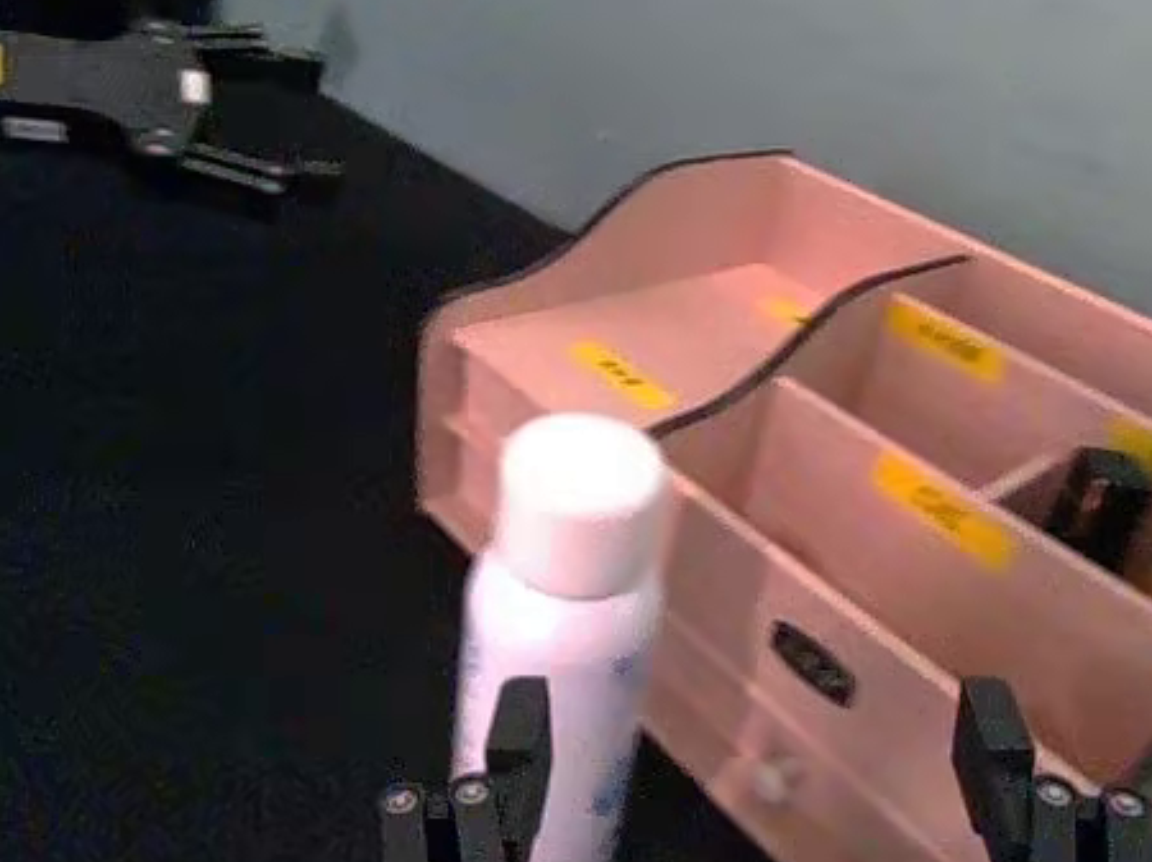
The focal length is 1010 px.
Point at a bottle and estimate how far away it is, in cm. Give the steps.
Pixel: (564, 594)
Endpoints: (461, 662), (642, 694)
Span in the image = √((642 - 461)² + (694 - 662)²) = 184 px
Actual span ≈ 4.1 cm
Distance from the camera = focal length · actual span / span in the image = 1010 · 4.1 / 184 = 22.5 cm
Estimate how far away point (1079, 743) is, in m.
0.29
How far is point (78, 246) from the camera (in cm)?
55.9
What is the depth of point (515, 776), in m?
0.14
